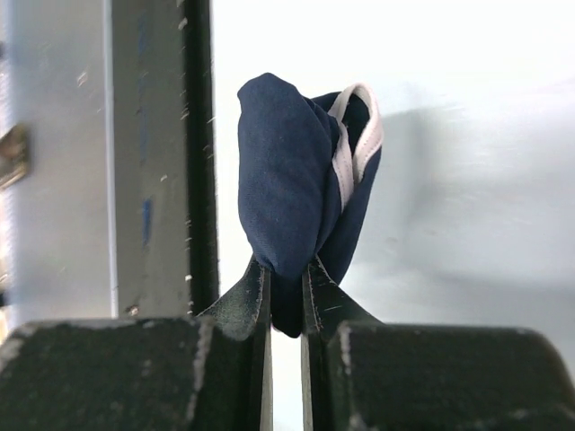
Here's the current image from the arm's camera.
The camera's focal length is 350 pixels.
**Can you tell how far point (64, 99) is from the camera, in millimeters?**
437 millimeters

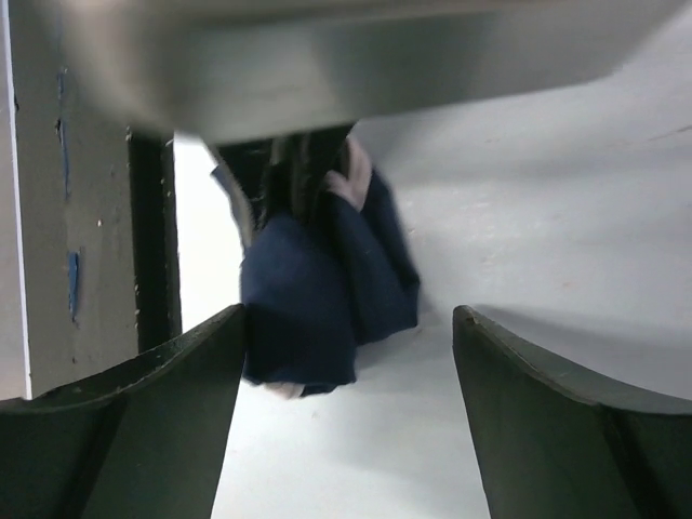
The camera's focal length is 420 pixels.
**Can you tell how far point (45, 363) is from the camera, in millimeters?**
290 millimeters

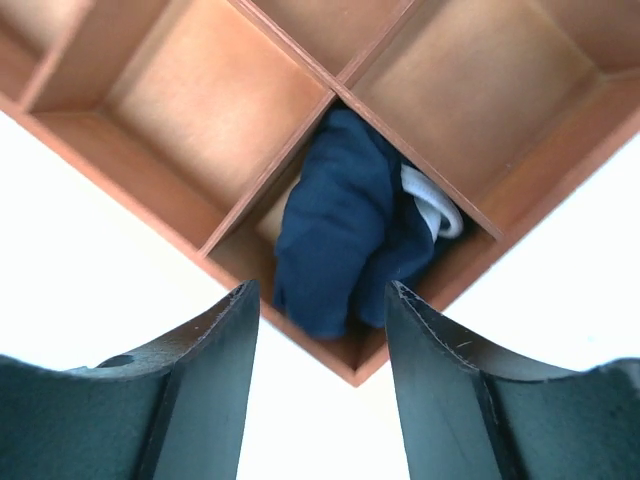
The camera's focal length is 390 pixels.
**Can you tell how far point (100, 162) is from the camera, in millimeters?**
161 millimeters

